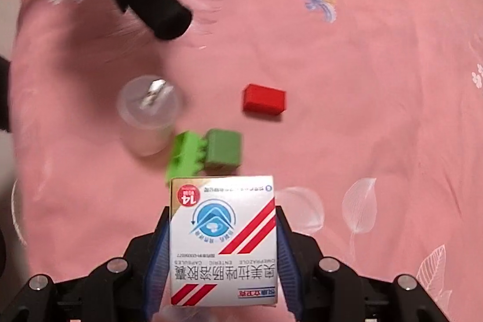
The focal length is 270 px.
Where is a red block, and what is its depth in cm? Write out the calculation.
Pixel: (263, 99)
Edges: (243, 97), (285, 102)
Apparent size = √((285 - 243)² + (102 - 97)²) = 42 px
Physical size ≈ 4.1 cm
Depth = focal length · physical size / apparent size = 270 · 4.1 / 42 = 26.4 cm
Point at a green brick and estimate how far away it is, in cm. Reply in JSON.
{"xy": [183, 161], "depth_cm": 21.3}
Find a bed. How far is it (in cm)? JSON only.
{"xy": [401, 81], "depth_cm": 29.8}
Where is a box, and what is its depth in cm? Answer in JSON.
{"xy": [223, 242], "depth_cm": 10.1}
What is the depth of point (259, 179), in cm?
10.9
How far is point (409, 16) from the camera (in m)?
0.348
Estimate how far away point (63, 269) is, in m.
0.185
